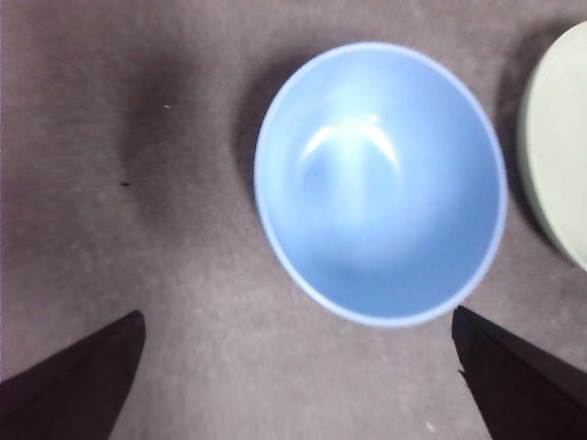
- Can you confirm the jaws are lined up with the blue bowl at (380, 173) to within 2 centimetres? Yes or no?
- No.
